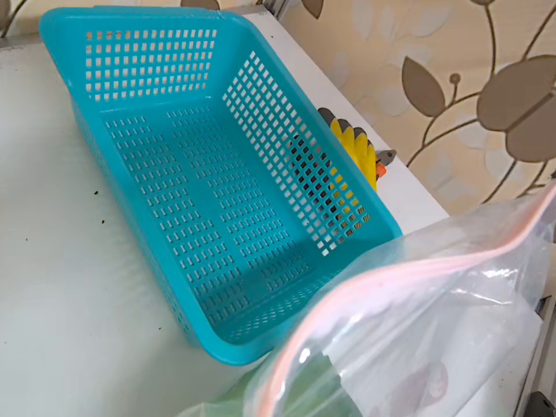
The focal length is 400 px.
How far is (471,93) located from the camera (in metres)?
0.693

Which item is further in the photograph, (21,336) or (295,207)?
(295,207)

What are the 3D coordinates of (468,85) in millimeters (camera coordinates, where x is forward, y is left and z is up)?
(692, -315, 192)

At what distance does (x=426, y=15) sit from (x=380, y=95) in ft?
0.483

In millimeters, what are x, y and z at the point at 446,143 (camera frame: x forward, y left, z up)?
(744, -302, 109)

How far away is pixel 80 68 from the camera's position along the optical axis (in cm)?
41.2

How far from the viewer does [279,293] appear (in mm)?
452

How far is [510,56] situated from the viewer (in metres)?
0.642

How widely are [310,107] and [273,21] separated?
0.361 meters

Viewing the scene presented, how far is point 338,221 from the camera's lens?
1.592 ft

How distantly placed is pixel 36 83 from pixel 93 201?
15.9 centimetres

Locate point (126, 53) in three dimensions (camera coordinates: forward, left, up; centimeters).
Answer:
(43.9, 17.0, 16.2)

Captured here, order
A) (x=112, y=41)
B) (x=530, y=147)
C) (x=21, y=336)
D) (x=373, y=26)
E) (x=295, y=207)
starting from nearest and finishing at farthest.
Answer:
(x=21, y=336) < (x=112, y=41) < (x=295, y=207) < (x=530, y=147) < (x=373, y=26)

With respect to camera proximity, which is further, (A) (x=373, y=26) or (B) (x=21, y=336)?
(A) (x=373, y=26)

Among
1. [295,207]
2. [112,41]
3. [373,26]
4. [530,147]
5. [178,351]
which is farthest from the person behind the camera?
[373,26]

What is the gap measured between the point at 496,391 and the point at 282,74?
0.472 m

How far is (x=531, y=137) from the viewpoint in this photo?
26.06 inches

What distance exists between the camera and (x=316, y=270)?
0.494 metres

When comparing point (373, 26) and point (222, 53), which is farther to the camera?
point (373, 26)

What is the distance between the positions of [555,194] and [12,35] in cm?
57.4

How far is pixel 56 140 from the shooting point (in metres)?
0.419

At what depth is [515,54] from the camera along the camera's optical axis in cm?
63.8

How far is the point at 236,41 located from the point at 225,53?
0.020m
